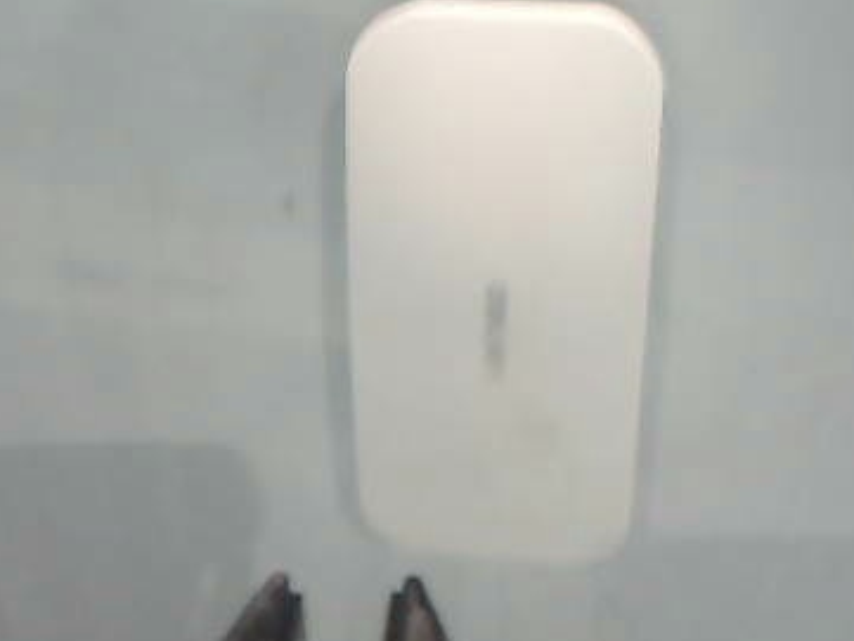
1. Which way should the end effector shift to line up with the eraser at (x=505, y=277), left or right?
right
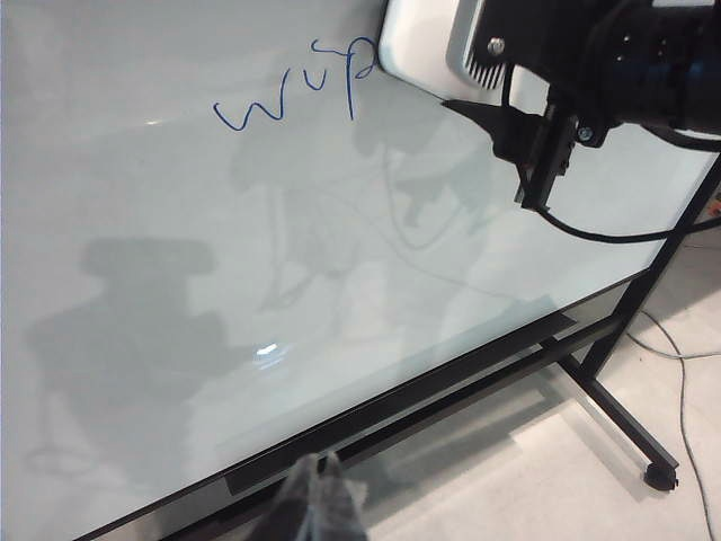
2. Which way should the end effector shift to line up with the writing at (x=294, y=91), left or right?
left
